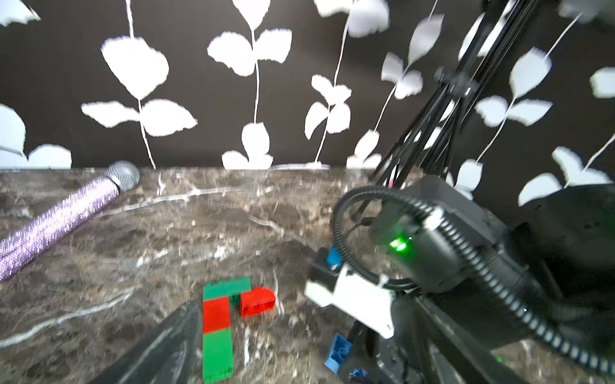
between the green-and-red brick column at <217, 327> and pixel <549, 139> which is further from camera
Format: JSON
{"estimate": "pixel <549, 139>"}
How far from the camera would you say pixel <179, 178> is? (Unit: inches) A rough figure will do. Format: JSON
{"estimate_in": 20}
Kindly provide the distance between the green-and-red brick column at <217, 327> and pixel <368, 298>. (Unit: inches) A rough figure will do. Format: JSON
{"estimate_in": 7}
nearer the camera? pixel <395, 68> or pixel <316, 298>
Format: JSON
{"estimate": "pixel <316, 298>"}
